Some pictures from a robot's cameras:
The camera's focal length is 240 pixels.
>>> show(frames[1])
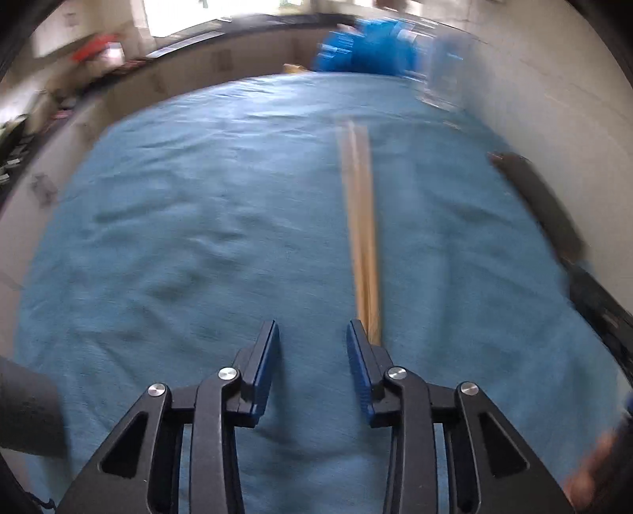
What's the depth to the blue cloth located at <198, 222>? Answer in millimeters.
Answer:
166
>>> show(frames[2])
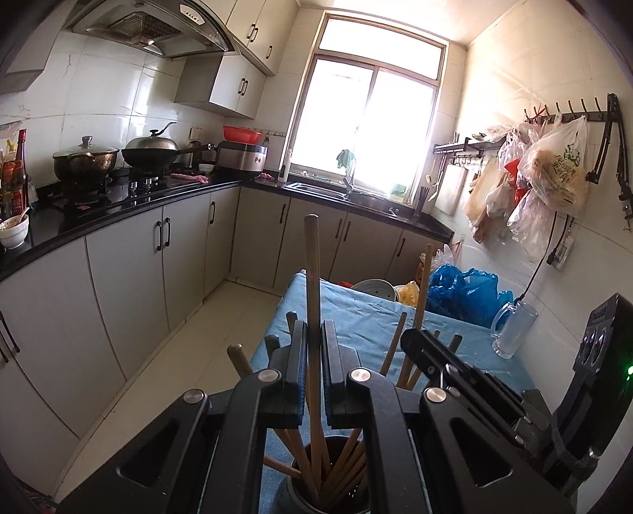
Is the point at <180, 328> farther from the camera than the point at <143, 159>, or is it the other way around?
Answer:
point at <180, 328>
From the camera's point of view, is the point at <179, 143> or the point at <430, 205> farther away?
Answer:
point at <430, 205>
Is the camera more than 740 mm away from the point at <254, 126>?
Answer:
Yes.
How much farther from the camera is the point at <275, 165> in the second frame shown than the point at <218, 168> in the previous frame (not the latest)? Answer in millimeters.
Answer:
1737
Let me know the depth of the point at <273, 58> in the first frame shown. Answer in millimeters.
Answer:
907
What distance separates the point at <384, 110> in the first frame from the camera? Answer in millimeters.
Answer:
260
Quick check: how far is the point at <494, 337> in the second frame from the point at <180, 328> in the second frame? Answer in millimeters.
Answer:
1455
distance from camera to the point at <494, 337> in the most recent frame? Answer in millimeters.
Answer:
523
